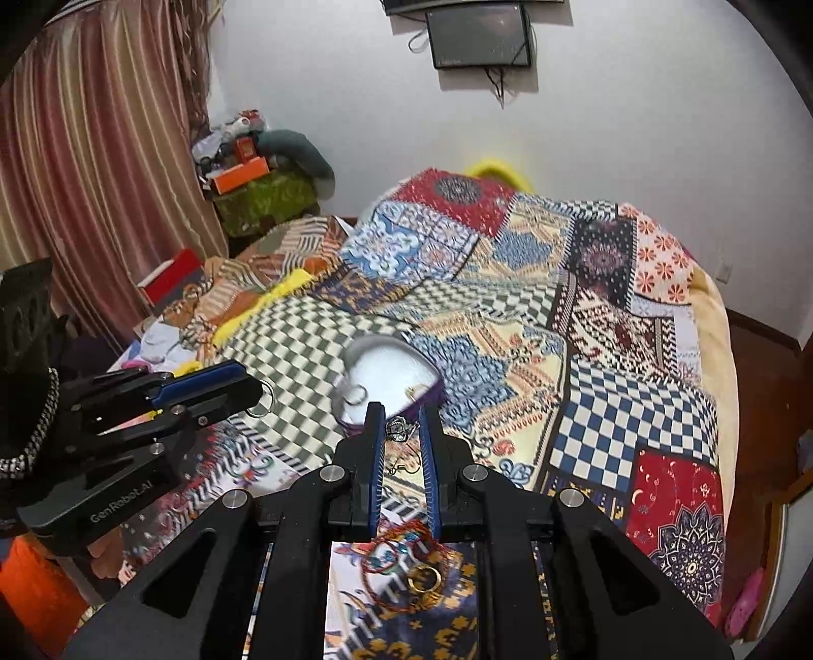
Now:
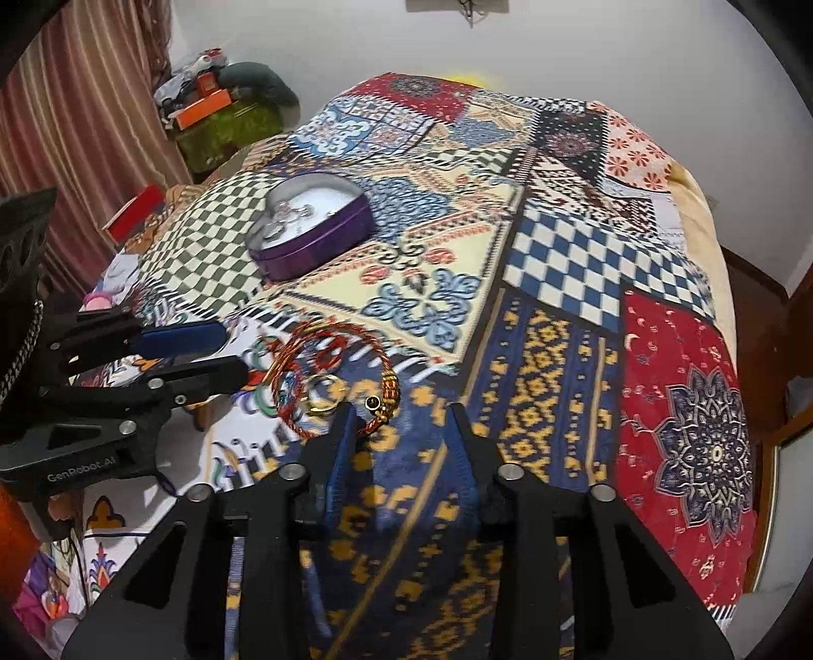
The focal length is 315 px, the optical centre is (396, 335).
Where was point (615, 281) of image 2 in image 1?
[632, 444]
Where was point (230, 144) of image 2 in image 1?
[268, 217]
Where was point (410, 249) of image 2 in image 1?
[481, 441]
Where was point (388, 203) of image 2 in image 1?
[454, 370]
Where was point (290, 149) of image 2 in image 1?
[344, 265]
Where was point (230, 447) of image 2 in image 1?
[358, 597]
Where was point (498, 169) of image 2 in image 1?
[545, 320]
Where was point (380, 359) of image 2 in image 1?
hidden
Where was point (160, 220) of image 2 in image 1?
[200, 293]
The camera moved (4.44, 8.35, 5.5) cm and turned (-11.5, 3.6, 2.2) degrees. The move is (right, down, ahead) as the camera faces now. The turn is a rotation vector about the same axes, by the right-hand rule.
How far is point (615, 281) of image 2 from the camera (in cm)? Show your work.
Match in image 1: (632, 444)
Lens distortion: too large to triangulate
Depth by eye ≈ 18.0 cm
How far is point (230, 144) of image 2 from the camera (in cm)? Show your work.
Match in image 1: (268, 217)
Lens distortion: too large to triangulate
Depth by eye ≈ 100.2 cm
